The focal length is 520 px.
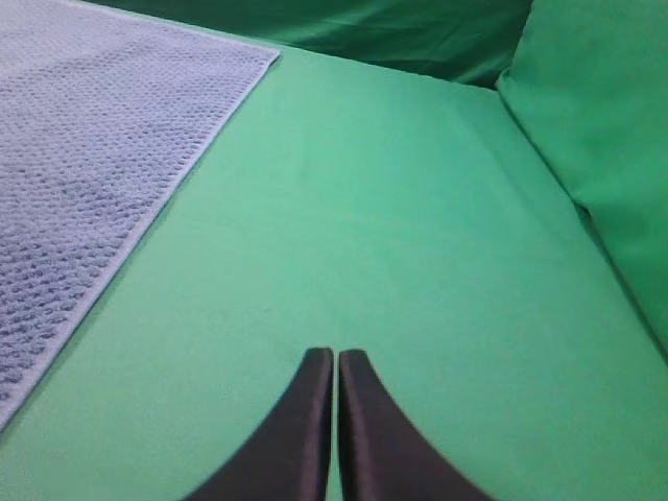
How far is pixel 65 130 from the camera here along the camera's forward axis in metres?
0.398

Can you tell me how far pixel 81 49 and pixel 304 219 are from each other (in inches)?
12.64

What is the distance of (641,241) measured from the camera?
37.4 centimetres

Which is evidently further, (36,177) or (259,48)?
(259,48)

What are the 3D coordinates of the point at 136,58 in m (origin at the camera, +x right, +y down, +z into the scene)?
(-0.198, -0.181, 0.524)

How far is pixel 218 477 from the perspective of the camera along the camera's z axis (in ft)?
0.232

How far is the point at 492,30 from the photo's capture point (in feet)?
2.210

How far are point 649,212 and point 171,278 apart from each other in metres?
0.330

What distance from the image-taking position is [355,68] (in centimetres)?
62.6

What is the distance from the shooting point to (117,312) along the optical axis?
277 millimetres

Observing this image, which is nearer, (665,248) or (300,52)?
(665,248)

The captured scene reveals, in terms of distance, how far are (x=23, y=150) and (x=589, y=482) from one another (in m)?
0.406

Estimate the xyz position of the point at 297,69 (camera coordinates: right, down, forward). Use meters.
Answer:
(-0.039, -0.192, 0.587)

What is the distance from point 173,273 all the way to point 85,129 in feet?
0.571

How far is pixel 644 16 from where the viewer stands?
1.341 ft

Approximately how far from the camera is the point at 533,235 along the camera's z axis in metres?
0.419

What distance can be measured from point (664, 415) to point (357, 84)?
0.433 meters

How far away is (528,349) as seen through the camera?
0.320 m

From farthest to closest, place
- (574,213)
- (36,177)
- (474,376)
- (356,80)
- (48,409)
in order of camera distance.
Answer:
1. (356,80)
2. (574,213)
3. (36,177)
4. (474,376)
5. (48,409)

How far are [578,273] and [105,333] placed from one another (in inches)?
12.86

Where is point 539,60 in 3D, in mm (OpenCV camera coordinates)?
(228, -197, 575)

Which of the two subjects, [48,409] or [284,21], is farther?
[284,21]

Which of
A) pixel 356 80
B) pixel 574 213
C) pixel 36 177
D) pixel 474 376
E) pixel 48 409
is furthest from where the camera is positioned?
pixel 356 80
